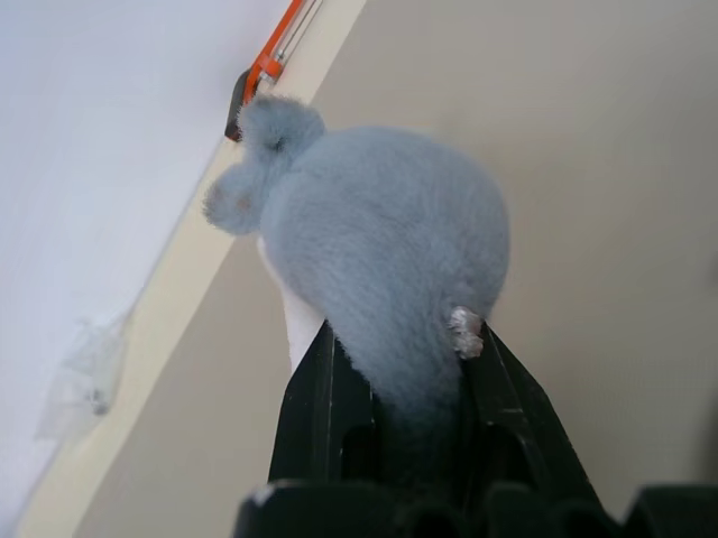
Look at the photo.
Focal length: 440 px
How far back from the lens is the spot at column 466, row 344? 2.7 in or so.
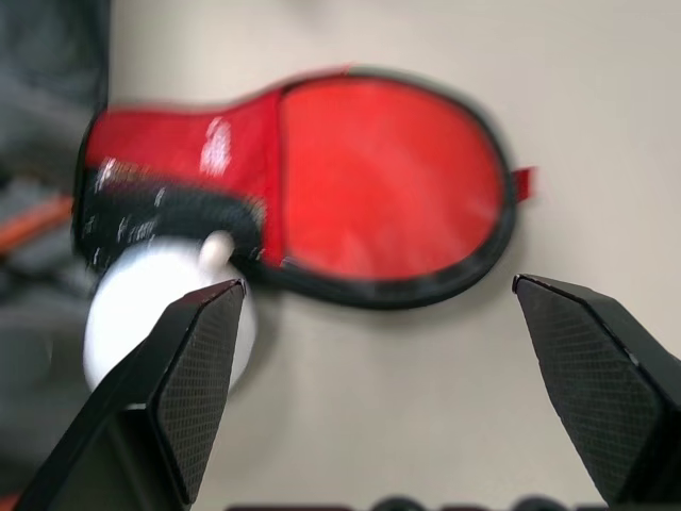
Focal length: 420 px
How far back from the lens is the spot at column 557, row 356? 3.4 in or so.
